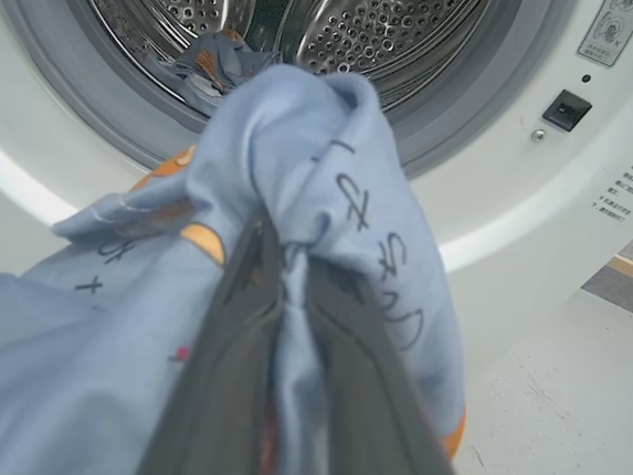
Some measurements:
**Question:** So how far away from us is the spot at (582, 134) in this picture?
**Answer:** 33.6 centimeters

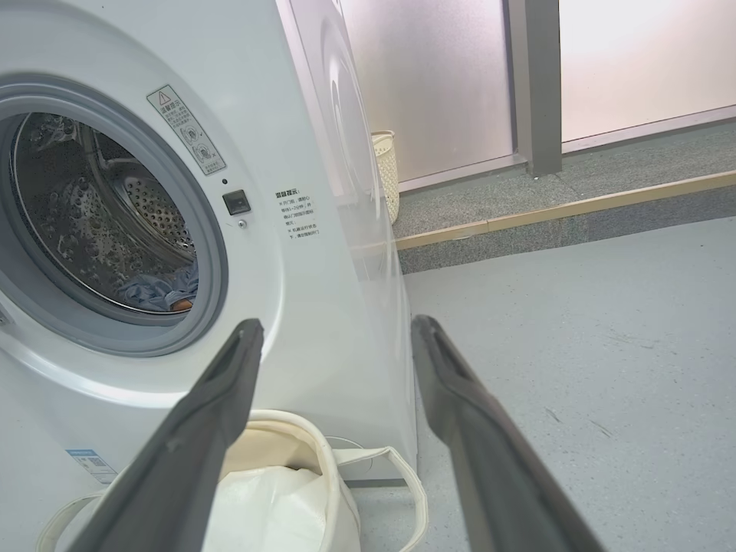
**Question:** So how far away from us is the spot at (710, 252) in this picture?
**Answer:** 88.5 centimeters

